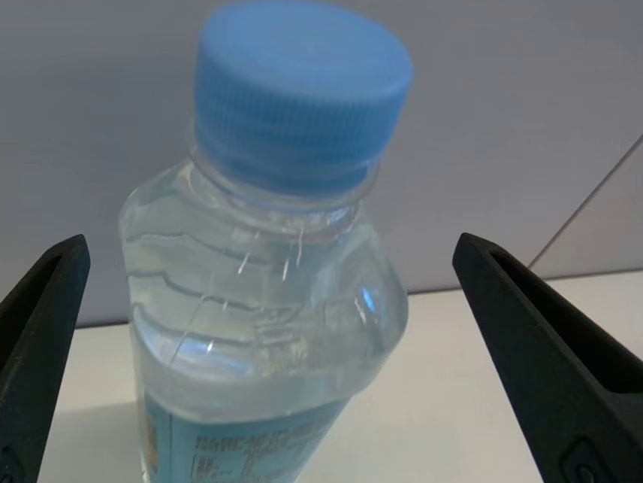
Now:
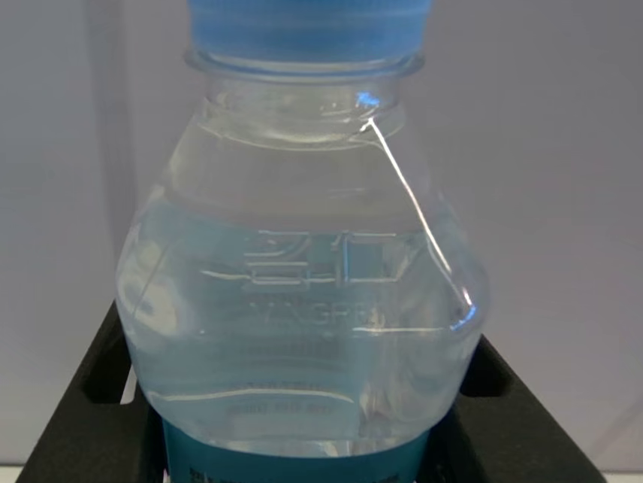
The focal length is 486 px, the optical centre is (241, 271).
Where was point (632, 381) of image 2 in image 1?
out of view
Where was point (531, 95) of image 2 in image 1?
out of view
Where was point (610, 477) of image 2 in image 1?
[566, 280]
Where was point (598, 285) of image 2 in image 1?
out of view
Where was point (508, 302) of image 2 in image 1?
out of view
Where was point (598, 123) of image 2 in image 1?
out of view
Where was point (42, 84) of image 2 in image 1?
out of view
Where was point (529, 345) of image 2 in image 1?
out of view
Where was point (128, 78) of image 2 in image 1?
out of view
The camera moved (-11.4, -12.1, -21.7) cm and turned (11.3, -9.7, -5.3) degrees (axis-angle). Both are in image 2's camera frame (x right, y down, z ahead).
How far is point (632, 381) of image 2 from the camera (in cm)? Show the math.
Match in image 1: out of view, so can't triangulate
Depth by eye ≈ 38.2 cm
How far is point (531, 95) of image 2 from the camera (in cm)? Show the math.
Match in image 1: out of view, so can't triangulate
Depth by eye ≈ 23.9 cm
